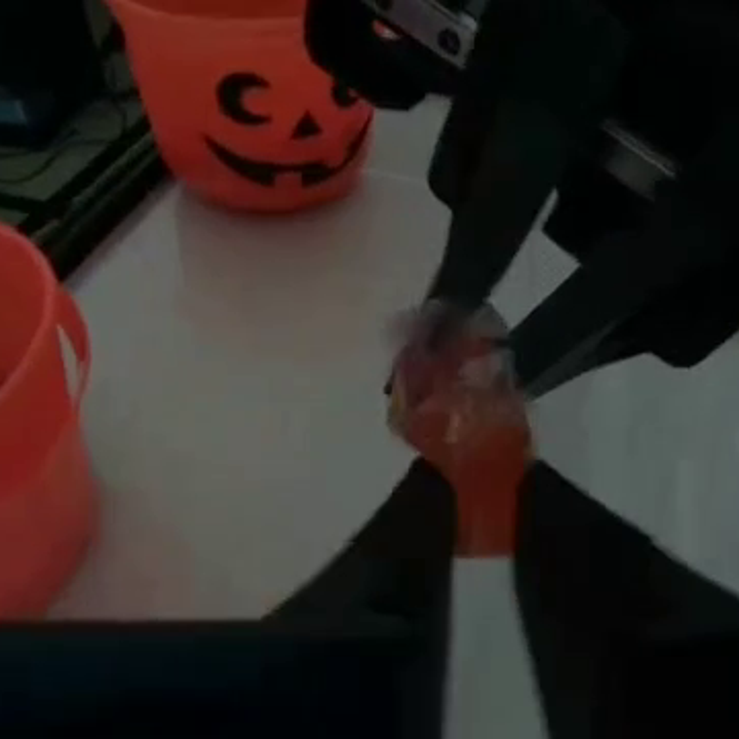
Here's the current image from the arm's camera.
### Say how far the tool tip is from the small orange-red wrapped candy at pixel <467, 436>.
0.6 inches

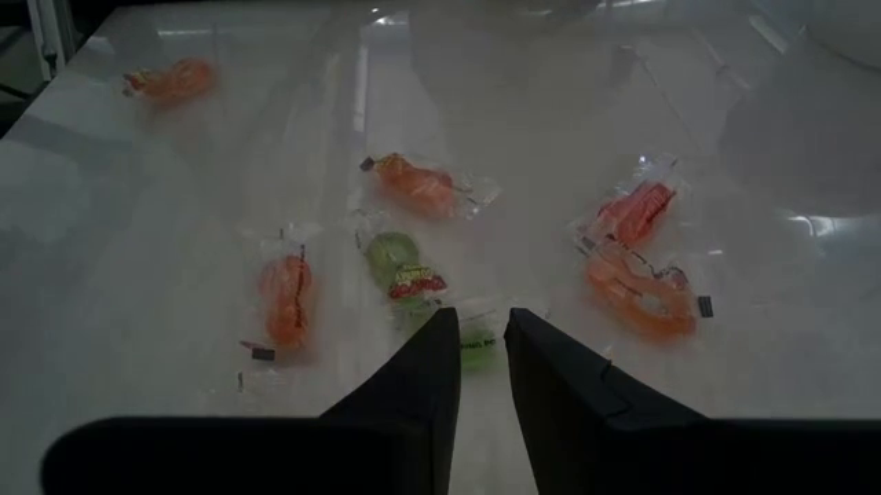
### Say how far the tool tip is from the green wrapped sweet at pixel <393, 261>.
4.2 inches

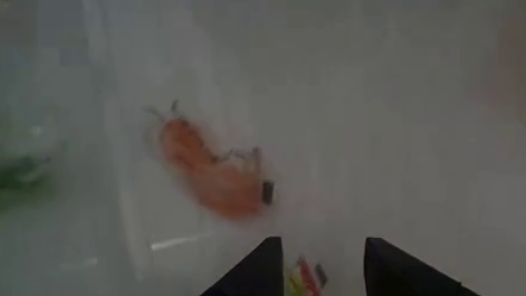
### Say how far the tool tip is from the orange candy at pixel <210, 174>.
2.9 inches

